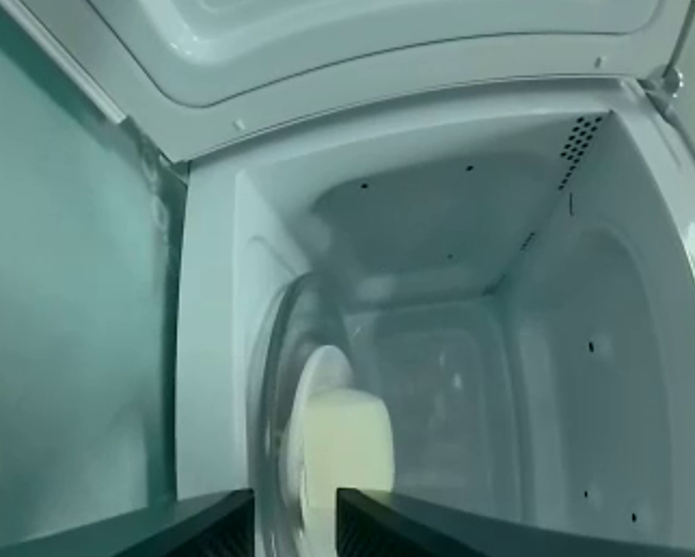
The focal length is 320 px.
Estimate the distance that separates the surface at (x=255, y=478) and the surface at (x=357, y=251). Use cm.
approximately 20.5cm
Estimate the distance that separates the surface at (x=115, y=402) and the surface at (x=484, y=152). Use cm.
approximately 20.1cm
Estimate the distance that separates the surface at (x=227, y=320) and the surface at (x=281, y=273). Use cm.
approximately 5.4cm
Is it the case that the surface at (x=484, y=152) lies farther from the camera than the surface at (x=255, y=478)?
yes
The surface at (x=74, y=102) or the surface at (x=281, y=273), farther from camera?
the surface at (x=281, y=273)
Which is the closer of the two, the surface at (x=227, y=320) or the surface at (x=357, y=251)?
the surface at (x=227, y=320)
Depth of the surface at (x=115, y=402) from the viewer, in cm?
approximately 10.2cm
